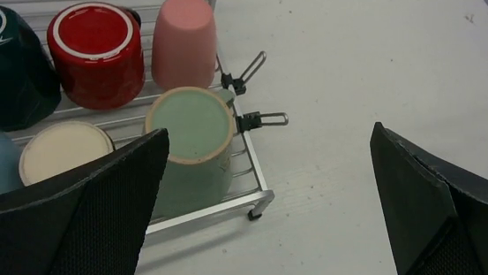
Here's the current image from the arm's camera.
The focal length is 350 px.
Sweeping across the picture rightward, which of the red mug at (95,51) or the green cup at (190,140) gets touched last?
the green cup
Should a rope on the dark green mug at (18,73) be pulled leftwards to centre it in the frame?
no
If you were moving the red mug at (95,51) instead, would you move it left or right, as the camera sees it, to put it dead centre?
right
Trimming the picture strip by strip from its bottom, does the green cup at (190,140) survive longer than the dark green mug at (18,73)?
no
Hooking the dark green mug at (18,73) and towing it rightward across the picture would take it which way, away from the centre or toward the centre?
toward the centre
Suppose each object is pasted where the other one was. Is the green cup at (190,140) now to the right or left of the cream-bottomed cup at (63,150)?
left
